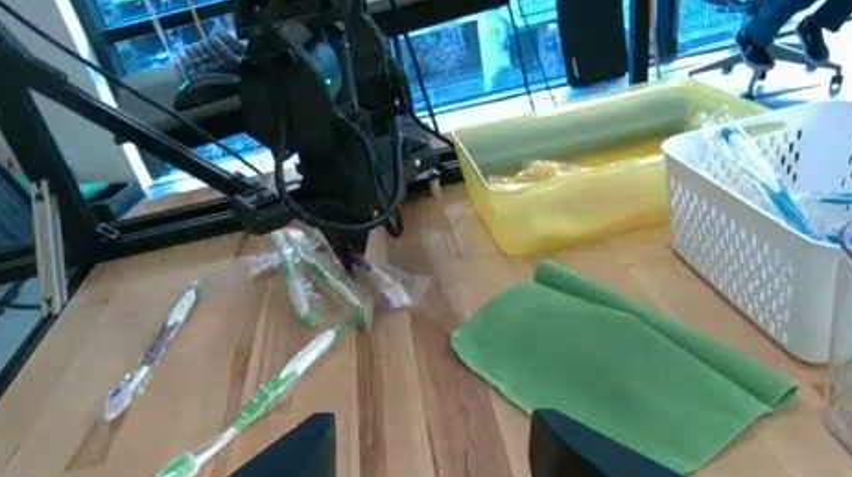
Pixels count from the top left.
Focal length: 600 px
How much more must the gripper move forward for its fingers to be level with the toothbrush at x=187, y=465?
24 centimetres.
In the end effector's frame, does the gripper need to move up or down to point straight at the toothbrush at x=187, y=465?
Down.
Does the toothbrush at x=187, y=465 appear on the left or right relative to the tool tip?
Left.
